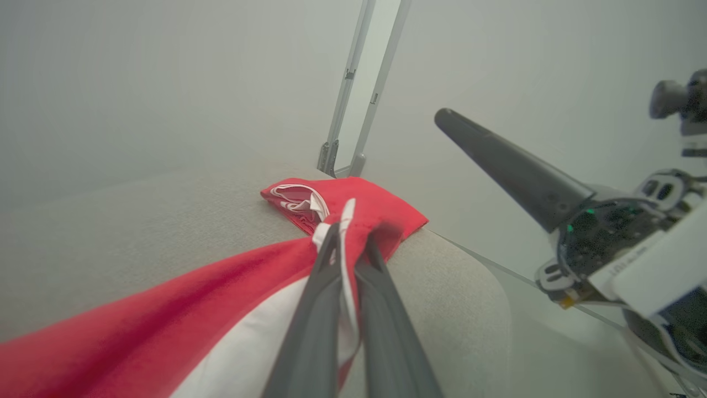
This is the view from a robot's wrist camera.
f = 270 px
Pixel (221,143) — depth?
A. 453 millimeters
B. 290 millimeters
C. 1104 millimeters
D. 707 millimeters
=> D
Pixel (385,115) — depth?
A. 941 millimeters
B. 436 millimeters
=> A
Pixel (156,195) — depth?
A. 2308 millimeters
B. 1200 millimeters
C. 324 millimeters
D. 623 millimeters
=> C
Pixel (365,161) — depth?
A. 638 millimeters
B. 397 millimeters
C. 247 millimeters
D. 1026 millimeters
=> D
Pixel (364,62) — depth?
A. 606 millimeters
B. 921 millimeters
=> B
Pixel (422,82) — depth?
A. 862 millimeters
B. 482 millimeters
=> A
